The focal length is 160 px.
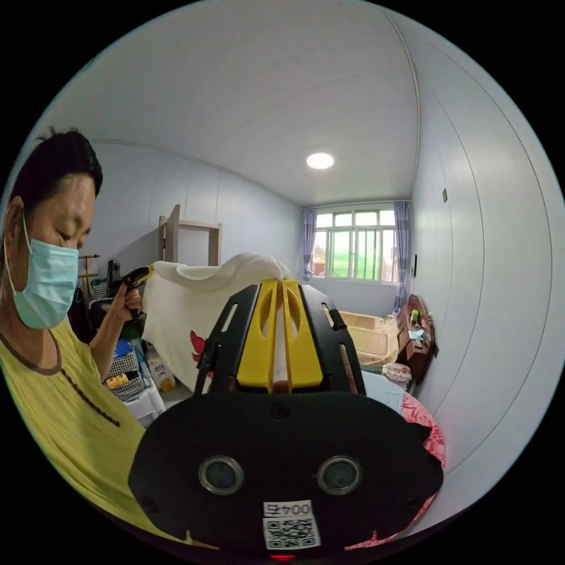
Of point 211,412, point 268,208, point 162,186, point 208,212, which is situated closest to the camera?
point 211,412

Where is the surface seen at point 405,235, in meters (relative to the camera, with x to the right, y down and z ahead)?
(2.964, -1.250, 3.210)

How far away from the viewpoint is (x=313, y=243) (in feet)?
15.722

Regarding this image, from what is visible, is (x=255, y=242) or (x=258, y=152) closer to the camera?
(x=258, y=152)

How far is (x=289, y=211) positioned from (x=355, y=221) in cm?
187.4

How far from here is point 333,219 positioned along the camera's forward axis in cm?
440.4

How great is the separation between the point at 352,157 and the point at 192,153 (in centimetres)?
282.3

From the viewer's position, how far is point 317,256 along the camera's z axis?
485.9cm

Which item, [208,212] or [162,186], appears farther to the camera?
[208,212]

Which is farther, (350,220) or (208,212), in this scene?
(350,220)

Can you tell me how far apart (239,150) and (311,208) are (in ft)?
9.713

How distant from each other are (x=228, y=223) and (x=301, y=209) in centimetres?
262.6

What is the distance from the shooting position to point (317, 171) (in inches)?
110.12

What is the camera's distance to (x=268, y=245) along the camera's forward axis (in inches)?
160.31

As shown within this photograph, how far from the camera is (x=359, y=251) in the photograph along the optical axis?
4.092 m

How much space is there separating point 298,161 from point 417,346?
340.9cm

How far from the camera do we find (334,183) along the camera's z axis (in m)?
3.197

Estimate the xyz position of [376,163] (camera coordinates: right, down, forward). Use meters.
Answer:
(1.687, -2.217, 2.177)

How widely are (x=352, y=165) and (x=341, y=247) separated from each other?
234.1 centimetres

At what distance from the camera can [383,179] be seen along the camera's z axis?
8.493 ft

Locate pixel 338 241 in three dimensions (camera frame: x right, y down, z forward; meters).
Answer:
(1.591, -1.308, 4.428)

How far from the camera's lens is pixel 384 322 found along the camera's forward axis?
2.940 metres

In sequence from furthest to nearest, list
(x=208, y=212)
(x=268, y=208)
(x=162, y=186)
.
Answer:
(x=268, y=208), (x=208, y=212), (x=162, y=186)
